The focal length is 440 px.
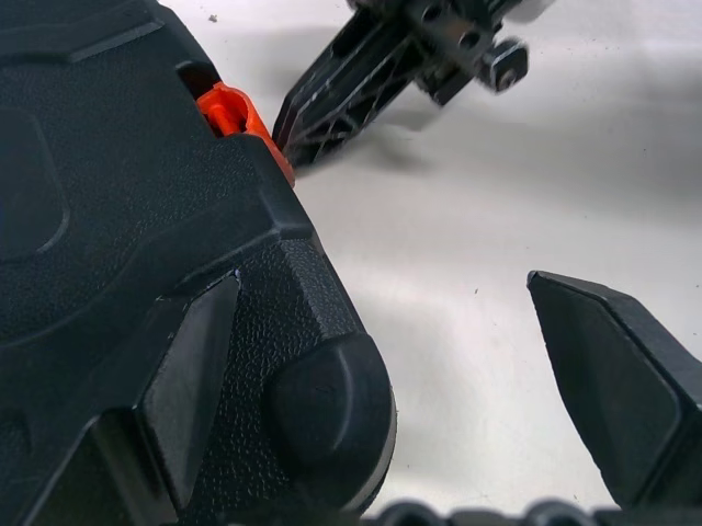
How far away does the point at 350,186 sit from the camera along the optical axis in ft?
0.59

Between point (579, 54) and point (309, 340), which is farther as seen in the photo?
point (579, 54)

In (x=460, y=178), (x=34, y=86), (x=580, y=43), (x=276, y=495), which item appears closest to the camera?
(x=276, y=495)

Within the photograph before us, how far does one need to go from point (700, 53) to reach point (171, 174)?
0.25 m

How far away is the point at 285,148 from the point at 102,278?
0.09 meters

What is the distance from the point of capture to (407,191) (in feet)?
0.58

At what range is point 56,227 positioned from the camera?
0.11 meters

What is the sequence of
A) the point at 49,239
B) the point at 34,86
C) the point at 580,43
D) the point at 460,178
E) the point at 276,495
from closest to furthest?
the point at 276,495
the point at 49,239
the point at 34,86
the point at 460,178
the point at 580,43

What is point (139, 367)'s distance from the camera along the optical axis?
0.211ft

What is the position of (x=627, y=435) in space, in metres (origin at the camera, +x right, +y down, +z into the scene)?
(0.045, 0.028, 0.069)

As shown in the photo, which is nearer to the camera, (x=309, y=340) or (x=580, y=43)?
(x=309, y=340)

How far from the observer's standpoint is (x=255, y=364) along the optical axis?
0.308 ft

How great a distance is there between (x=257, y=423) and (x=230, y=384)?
1.0cm

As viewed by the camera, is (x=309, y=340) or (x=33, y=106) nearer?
(x=309, y=340)

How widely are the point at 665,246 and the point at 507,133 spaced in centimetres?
7.6

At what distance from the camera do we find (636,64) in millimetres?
207

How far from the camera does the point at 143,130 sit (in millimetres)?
125

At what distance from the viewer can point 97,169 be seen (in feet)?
0.39

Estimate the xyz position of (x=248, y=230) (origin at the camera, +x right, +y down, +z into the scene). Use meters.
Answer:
(-0.024, -0.008, 0.107)

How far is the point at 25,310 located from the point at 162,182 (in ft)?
0.15

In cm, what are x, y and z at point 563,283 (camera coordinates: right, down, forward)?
(4.4, 0.4, 8.9)

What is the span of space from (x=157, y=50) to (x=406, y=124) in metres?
0.10

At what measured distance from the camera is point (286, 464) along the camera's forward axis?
85 millimetres
